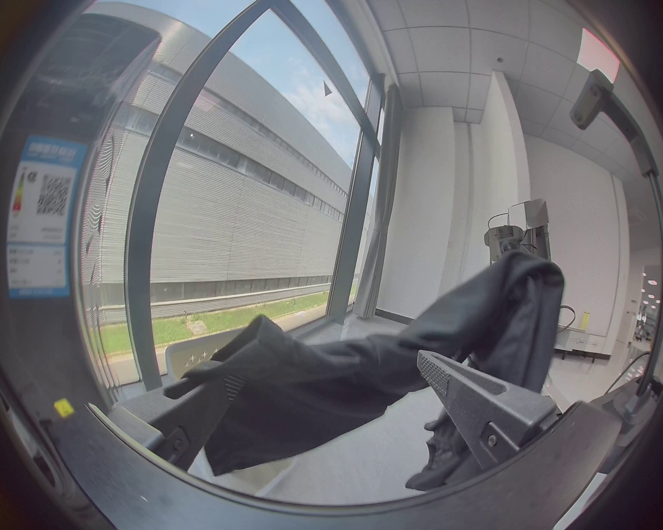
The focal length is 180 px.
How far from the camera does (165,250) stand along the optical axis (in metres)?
0.479

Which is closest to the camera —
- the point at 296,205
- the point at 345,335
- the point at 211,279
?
the point at 211,279

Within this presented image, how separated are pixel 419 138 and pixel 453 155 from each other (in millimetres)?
483

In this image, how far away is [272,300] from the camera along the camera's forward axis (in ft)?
3.336

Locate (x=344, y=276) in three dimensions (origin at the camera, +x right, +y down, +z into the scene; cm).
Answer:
(11.3, 10.6, 160.8)

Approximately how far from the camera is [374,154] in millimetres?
1666

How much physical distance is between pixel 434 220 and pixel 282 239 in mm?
1639

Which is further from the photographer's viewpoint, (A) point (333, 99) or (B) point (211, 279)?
(A) point (333, 99)

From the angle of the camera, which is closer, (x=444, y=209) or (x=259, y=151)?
(x=259, y=151)

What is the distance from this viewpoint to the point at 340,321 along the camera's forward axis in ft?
5.537

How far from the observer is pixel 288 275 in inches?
42.86

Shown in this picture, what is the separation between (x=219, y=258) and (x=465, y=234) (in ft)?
7.545

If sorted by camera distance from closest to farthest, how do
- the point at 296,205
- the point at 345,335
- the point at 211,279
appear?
1. the point at 211,279
2. the point at 296,205
3. the point at 345,335

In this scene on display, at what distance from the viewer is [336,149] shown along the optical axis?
1223 millimetres

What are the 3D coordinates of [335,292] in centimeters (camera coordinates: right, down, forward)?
(3.3, 25.0, 159.9)

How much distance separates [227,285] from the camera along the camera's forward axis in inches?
29.01

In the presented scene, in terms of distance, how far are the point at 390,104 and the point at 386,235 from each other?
1626mm

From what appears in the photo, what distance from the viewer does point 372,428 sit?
2.013ft

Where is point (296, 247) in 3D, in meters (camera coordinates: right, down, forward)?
(-0.213, -0.104, 1.101)

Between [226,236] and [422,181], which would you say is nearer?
[226,236]

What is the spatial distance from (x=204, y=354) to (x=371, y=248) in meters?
1.621

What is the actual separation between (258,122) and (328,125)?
2.060ft

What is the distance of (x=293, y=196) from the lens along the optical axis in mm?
979
